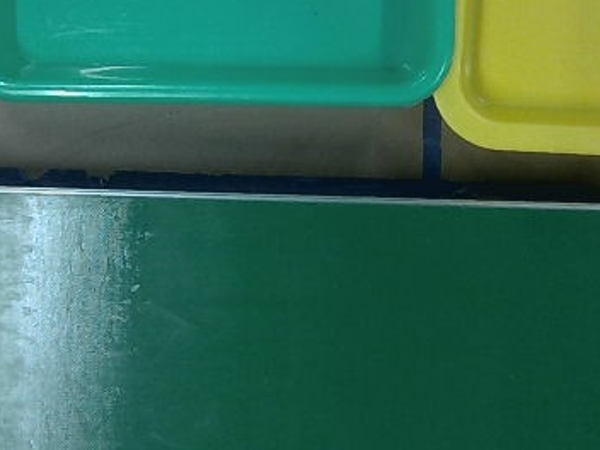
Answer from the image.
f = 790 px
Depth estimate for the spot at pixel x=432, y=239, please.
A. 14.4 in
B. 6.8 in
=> A
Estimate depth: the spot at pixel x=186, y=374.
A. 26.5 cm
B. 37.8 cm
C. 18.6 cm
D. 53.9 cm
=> B
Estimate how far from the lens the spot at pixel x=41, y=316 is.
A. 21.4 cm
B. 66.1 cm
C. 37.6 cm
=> C
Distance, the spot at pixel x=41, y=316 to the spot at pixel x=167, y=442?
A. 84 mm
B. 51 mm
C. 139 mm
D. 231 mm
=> A
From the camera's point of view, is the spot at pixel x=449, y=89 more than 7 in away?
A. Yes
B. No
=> A
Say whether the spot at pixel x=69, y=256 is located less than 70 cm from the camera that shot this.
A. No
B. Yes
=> B
